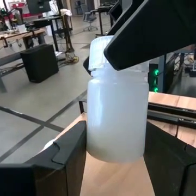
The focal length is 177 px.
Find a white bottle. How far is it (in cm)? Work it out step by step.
Pixel: (117, 109)
Edge pixels: (87, 98), (148, 100)
Apparent size = √((148 − 87)² + (100 − 98)²) = 61 px
Physical size ≈ 3.2 cm
Distance = focal length × physical size / apparent size = 177 × 3.2 / 61 = 9.3 cm
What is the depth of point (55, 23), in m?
4.643
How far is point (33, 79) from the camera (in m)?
3.254
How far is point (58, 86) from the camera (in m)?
3.000
